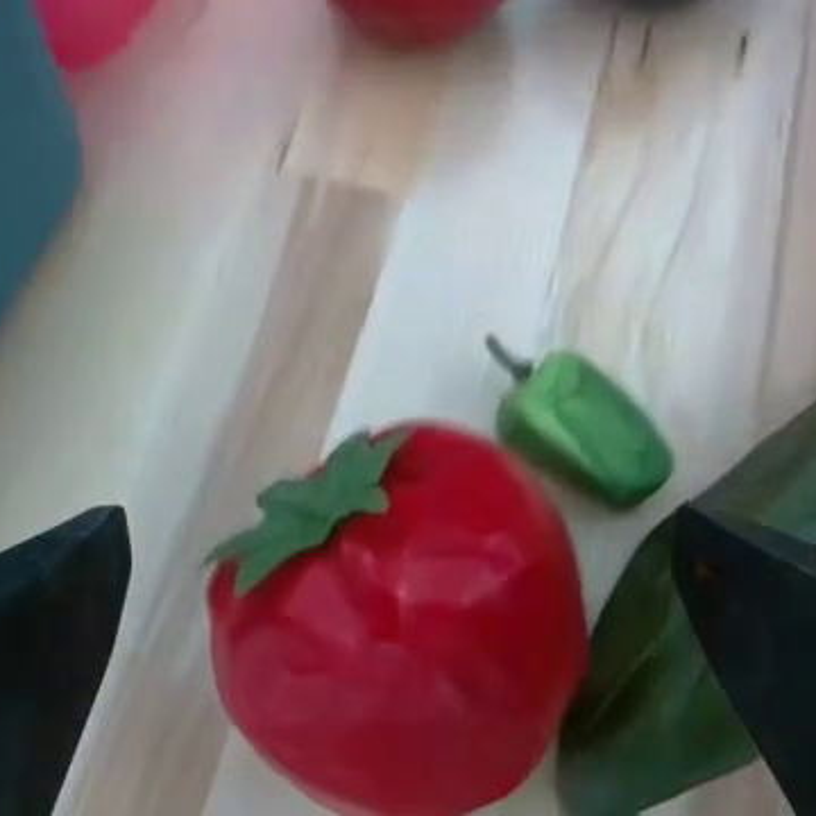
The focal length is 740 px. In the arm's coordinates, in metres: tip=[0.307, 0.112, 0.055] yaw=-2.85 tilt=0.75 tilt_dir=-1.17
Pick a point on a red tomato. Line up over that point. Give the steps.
Red tomato: at (400, 653)
Going straight down, the gripper lands at: (401, 544)
Offset right in the picture ≈ 0.000 m
Offset up in the picture ≈ -0.016 m
Picture right, in the arm's axes = (cos(yaw), sin(yaw)) = (cos(-2.85), sin(-2.85)) = (-0.958, -0.287)
Picture up, in the arm's axes = (-sin(yaw), cos(yaw)) = (0.287, -0.958)
Move = offset right × picture right + offset up × picture up = 0.000 × (-0.958, -0.287) + (-0.016) × (0.287, -0.958) = (-0.005, 0.015) m
New position = tip + move = (0.307, 0.112) + (-0.005, 0.015) = (0.302, 0.127) m
Distance to move = √((-0.005)² + 0.015²) = 0.016 m
Lined up to begin with (within 0.02 m)? 0.016 < 0.02, so yes
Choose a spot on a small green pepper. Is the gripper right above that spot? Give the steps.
Small green pepper: at (576, 427)
Going straight down, the gripper lands at: (401, 544)
Offset right in the picture ≈ 0.038 m
Offset up in the picture ≈ 0.033 m
Picture right, in the arm's axes = (cos(yaw), sin(yaw)) = (cos(-2.85), sin(-2.85)) = (-0.958, -0.287)
Picture up, in the arm's axes = (-sin(yaw), cos(yaw)) = (0.287, -0.958)
Move = offset right × picture right + offset up × picture up = 0.038 × (-0.958, -0.287) + 0.033 × (0.287, -0.958) = (-0.027, -0.043) m
New position = tip + move = (0.307, 0.112) + (-0.027, -0.043) = (0.280, 0.069) m
Distance to move = √((-0.027)² + (-0.043)²) = 0.051 m
Lined up (within 0.02 m)? 0.051 ≥ 0.02, so no
